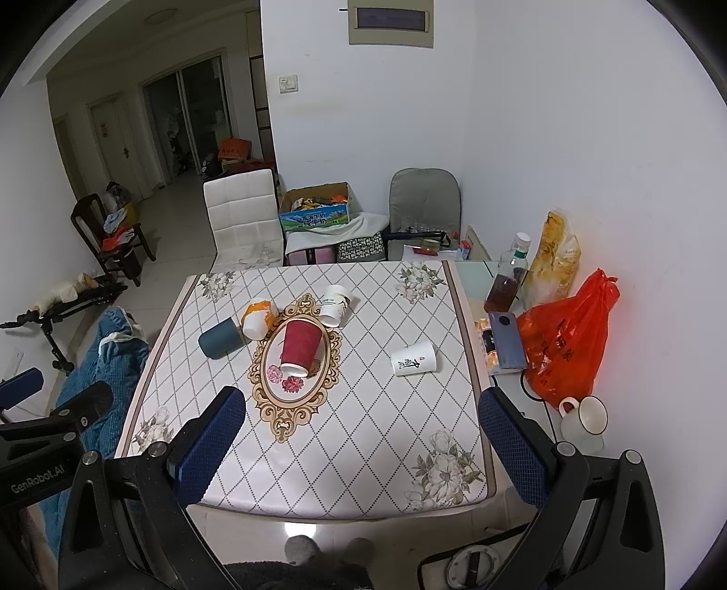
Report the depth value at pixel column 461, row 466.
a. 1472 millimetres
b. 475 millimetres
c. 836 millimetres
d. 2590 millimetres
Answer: b. 475 millimetres
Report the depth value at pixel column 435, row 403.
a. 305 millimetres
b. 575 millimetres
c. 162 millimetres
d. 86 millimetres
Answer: b. 575 millimetres
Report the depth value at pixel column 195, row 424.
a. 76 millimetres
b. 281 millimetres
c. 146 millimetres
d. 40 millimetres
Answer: a. 76 millimetres
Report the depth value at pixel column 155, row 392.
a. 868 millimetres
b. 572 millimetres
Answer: b. 572 millimetres
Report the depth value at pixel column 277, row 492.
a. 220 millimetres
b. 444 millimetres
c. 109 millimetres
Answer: b. 444 millimetres
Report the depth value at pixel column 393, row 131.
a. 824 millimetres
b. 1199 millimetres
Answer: b. 1199 millimetres
